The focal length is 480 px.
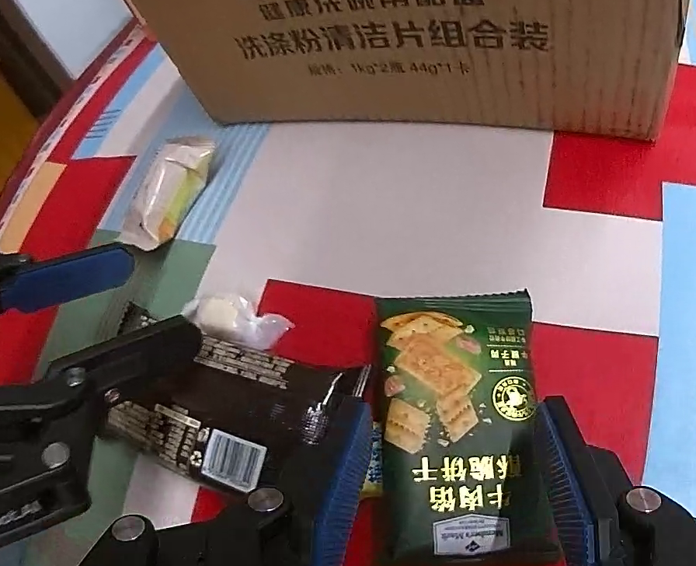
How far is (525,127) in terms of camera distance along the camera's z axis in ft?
0.608

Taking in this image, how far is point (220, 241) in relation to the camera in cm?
22.2

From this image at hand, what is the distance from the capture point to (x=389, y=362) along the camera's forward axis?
140 millimetres

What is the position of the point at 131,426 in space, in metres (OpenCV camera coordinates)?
(-0.091, 0.057, 0.176)

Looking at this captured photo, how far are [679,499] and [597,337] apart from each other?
0.061 m

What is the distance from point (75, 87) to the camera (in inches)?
16.26

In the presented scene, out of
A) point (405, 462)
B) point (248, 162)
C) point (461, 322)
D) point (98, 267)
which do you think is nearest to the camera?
point (405, 462)

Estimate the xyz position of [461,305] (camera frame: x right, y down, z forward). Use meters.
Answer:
(0.037, 0.007, 0.151)

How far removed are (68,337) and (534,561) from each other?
0.250 metres

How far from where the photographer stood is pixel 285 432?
151 millimetres

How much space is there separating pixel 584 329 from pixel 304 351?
100mm

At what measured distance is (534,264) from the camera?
0.528ft

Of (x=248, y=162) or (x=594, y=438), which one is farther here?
(x=248, y=162)

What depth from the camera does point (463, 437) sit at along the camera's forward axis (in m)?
0.124

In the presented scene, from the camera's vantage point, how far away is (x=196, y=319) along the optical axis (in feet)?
0.646

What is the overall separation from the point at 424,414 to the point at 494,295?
0.052 metres

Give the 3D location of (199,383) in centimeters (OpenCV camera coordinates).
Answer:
(-5.6, 3.6, 17.0)

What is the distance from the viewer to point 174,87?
1.049 feet

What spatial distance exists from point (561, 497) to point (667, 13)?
0.469 ft

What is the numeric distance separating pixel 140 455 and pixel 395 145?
6.96 inches

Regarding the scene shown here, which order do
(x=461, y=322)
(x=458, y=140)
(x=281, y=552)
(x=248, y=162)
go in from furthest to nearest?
(x=248, y=162) > (x=458, y=140) > (x=461, y=322) > (x=281, y=552)

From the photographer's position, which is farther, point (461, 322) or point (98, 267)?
point (98, 267)

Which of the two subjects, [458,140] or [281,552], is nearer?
[281,552]
